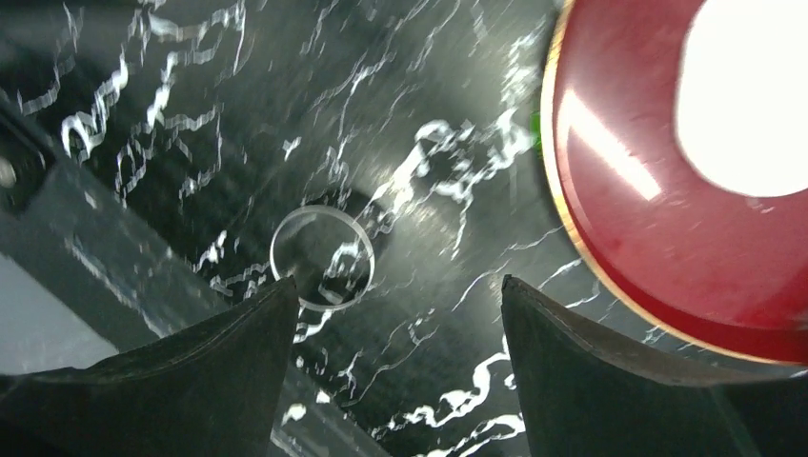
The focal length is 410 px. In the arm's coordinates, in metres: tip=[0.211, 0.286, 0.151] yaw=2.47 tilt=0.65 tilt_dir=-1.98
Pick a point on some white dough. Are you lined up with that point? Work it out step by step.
White dough: pixel (741, 97)
Spot straight below the gripper: (429, 209)
Offset right in the image ≈ 0.172 m
Offset up in the image ≈ 0.071 m
Image right, in the arm's axes = (cos(yaw), sin(yaw)) = (cos(2.47), sin(2.47)) = (-0.783, 0.622)
Image up, in the arm's axes = (-sin(yaw), cos(yaw)) = (-0.622, -0.783)
Move = offset right × image right + offset up × image up = 0.172 × (-0.783, 0.622) + 0.071 × (-0.622, -0.783) = (-0.179, 0.051) m
New position = tip + move = (0.211, 0.286) + (-0.179, 0.051) = (0.032, 0.337) m
Distance to move = √((-0.179)² + 0.051²) = 0.186 m
Lined up (within 0.02 m)? 0.186 ≥ 0.02, so no
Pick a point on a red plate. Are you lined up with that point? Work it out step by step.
Red plate: pixel (694, 249)
Spot straight below the gripper: (429, 209)
Offset right in the image ≈ 0.166 m
Offset up in the image ≈ -0.019 m
Image right, in the arm's axes = (cos(yaw), sin(yaw)) = (cos(2.47), sin(2.47)) = (-0.783, 0.622)
Image up, in the arm's axes = (-sin(yaw), cos(yaw)) = (-0.622, -0.783)
Move = offset right × image right + offset up × image up = 0.166 × (-0.783, 0.622) + (-0.019) × (-0.622, -0.783) = (-0.118, 0.118) m
New position = tip + move = (0.211, 0.286) + (-0.118, 0.118) = (0.093, 0.404) m
Distance to move = √((-0.118)² + 0.118²) = 0.167 m
Lined up (within 0.02 m)? 0.167 ≥ 0.02, so no
